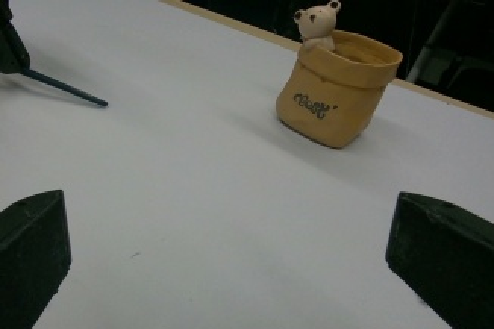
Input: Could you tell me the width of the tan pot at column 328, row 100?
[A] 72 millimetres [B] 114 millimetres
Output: A
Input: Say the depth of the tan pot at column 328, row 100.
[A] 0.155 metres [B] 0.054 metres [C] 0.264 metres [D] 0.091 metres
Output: C
